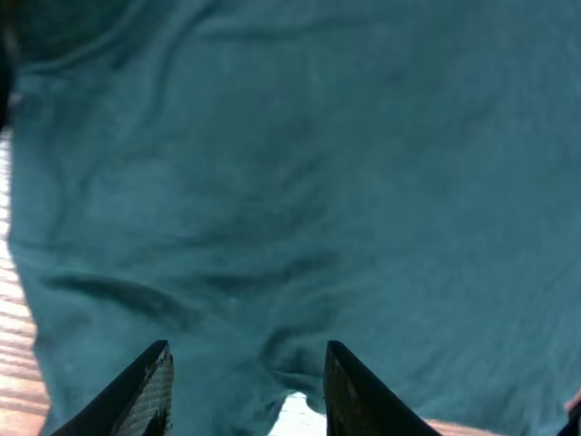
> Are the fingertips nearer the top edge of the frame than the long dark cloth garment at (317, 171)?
no
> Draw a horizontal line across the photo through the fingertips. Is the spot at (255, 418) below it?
yes
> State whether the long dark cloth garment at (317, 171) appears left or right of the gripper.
right
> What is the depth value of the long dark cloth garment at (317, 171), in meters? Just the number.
0.197
